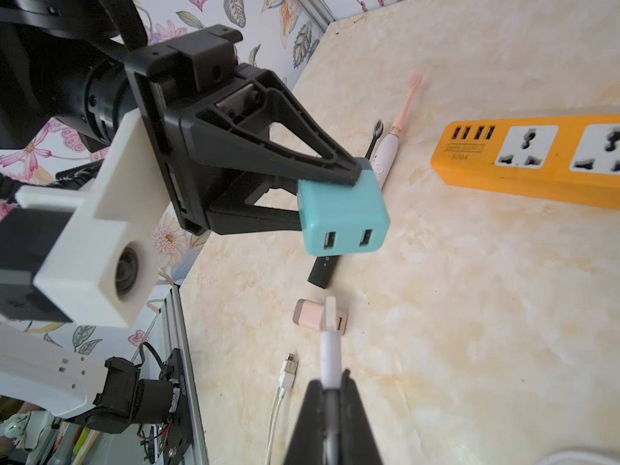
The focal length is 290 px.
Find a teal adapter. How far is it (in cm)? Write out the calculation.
Pixel: (343, 213)
Edges: (300, 219), (384, 201)
Size in pixels = √((384 − 300)² + (219 − 201)²) = 86 px
Actual size ≈ 4.0 cm
Depth = focal length × actual size / size in pixels = 290 × 4.0 / 86 = 13.5 cm
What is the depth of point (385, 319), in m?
0.286
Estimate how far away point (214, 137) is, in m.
0.125
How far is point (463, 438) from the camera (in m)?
0.207
